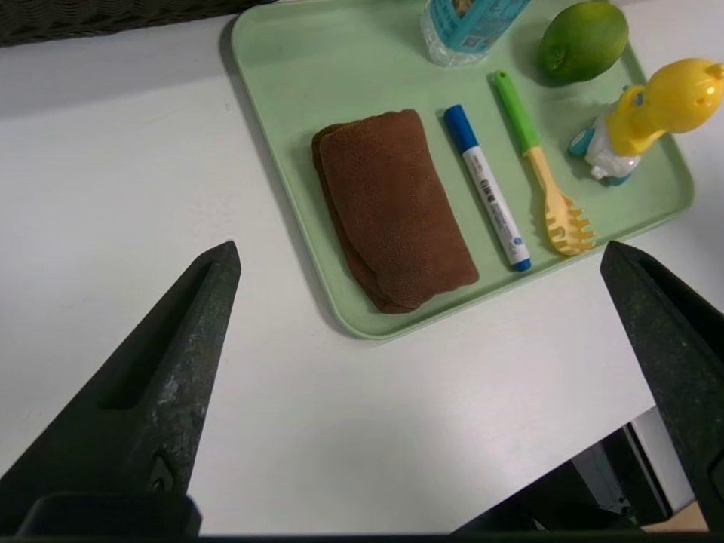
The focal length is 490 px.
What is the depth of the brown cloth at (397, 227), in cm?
32.7
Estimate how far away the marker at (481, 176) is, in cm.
39.4
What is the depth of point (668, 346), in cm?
9.3
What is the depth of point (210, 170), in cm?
34.4
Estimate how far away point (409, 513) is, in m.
0.337
